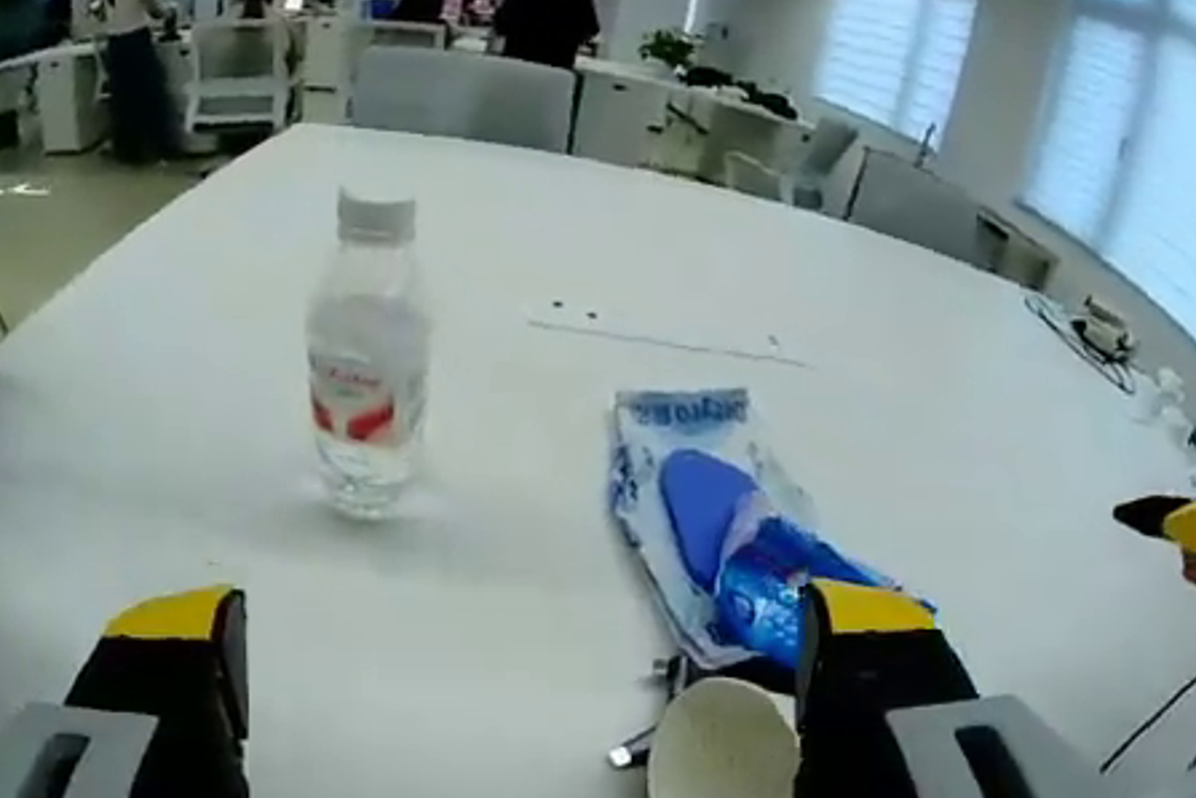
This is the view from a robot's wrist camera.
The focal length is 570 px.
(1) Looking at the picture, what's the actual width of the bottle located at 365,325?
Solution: 5.1cm
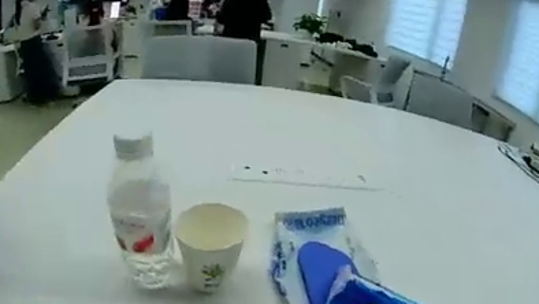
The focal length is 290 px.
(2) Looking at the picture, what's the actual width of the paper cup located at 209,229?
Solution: 6.0cm
